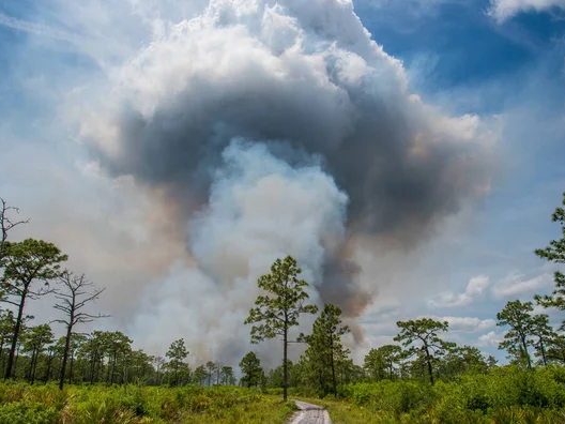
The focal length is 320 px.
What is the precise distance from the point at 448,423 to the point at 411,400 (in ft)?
30.4

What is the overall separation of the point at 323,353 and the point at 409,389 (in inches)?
1352

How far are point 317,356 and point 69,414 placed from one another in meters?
52.0

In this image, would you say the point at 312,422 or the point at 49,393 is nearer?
the point at 49,393

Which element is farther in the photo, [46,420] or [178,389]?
[178,389]

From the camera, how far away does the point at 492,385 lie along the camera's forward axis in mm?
13388

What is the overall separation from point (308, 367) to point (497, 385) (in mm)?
57769

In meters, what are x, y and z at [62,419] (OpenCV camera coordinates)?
(-6.39, 6.04, 9.31)

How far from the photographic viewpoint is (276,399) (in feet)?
107

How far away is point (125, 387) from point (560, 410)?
18354mm

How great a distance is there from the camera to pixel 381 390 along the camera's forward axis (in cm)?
3054

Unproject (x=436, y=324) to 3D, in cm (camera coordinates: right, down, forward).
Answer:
(2219, 1634, 4551)

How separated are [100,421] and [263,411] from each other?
13084 mm

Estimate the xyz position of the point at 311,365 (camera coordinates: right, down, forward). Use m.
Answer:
(5.65, 29.18, 60.08)

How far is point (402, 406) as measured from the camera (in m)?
19.2

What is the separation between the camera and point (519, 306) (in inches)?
1647

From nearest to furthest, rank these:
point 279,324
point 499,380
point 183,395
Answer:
1. point 499,380
2. point 183,395
3. point 279,324

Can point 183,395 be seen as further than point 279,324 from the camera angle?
No

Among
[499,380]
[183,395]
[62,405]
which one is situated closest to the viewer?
[62,405]

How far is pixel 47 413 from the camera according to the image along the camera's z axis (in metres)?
8.85

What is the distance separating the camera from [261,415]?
18.2 m

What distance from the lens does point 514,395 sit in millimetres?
12255

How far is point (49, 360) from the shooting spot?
69277mm
